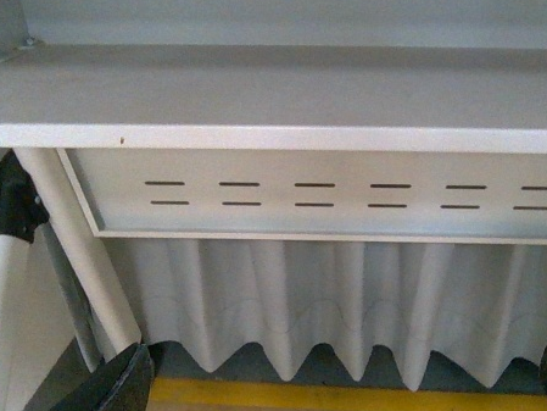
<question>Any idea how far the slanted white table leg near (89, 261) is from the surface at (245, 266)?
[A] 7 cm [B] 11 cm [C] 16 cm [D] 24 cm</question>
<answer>D</answer>
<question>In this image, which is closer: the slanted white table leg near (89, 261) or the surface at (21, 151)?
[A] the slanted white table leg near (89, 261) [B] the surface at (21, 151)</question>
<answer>B</answer>
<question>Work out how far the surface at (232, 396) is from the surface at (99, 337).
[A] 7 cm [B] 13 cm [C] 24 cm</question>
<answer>C</answer>
